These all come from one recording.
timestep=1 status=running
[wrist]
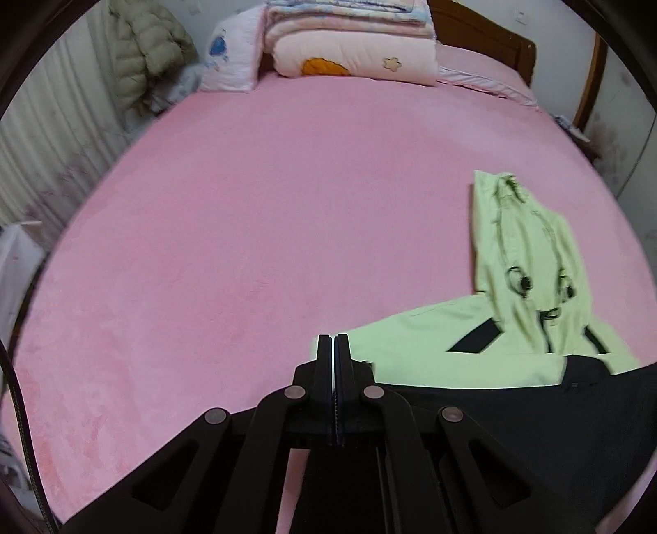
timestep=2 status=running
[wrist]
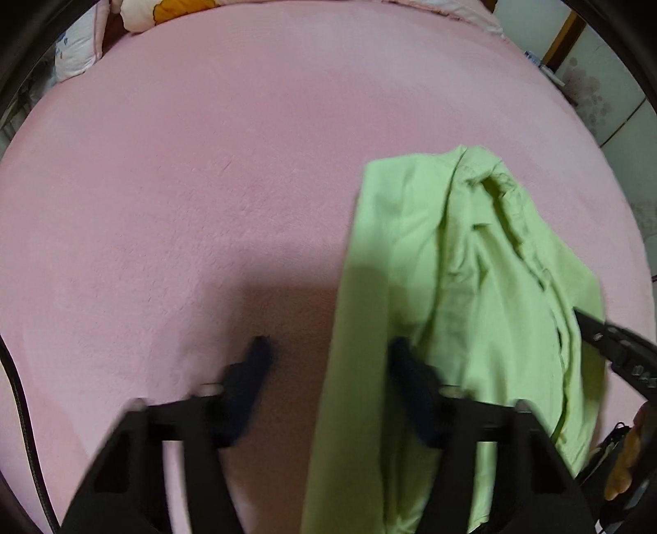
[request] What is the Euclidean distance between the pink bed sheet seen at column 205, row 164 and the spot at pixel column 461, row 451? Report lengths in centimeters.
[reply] 19.0 cm
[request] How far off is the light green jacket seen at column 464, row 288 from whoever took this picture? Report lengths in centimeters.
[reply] 11.8 cm
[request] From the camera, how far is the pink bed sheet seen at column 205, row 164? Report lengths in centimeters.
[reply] 13.9 cm
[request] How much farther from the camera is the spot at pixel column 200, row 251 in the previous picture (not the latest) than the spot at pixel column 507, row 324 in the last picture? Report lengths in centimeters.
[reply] 19.6 cm
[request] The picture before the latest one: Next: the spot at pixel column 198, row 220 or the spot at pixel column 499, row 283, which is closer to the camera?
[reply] The spot at pixel column 499, row 283
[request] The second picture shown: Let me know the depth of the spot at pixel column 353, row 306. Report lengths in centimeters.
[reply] 11.0 cm
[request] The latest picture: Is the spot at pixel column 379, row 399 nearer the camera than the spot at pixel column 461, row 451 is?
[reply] No
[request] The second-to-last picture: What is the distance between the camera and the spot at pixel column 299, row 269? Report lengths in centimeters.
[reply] 29.4 cm
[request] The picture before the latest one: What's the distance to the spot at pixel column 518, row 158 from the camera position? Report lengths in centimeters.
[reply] 44.2 cm
